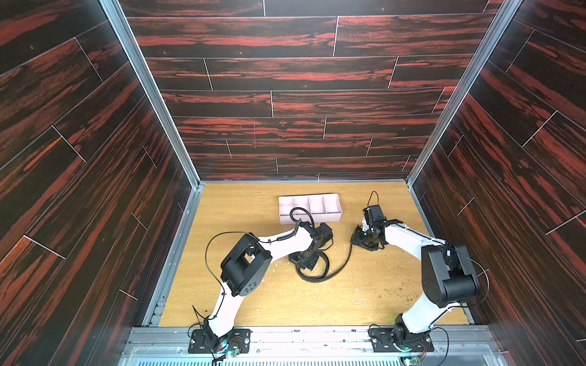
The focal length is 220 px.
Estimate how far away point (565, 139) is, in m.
0.54
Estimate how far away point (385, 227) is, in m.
0.68
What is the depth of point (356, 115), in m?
0.95
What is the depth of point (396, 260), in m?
0.93
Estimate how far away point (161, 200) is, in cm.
96.0
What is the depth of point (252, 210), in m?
1.12
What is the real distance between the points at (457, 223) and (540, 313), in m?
0.36
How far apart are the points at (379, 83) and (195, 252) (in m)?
1.01
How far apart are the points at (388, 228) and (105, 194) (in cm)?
85.1
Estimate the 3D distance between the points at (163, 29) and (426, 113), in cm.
102.8
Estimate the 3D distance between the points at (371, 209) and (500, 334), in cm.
57.3
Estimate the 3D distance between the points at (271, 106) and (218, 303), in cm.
74.4
